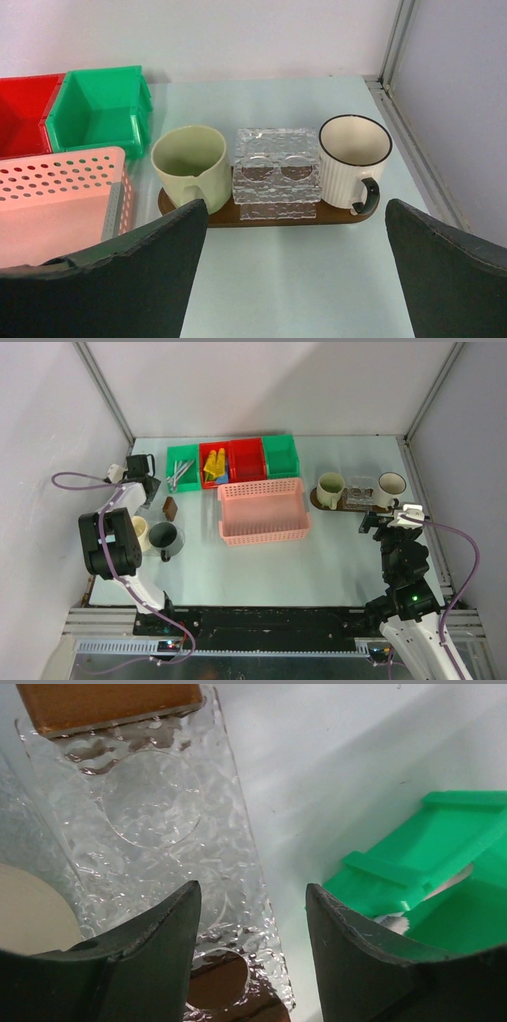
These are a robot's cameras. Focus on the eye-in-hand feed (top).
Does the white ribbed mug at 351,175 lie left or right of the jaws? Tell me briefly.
Right.
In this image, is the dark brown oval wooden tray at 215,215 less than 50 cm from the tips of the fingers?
Yes.
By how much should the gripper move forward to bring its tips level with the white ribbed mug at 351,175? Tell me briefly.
That'd be 13.1 cm.
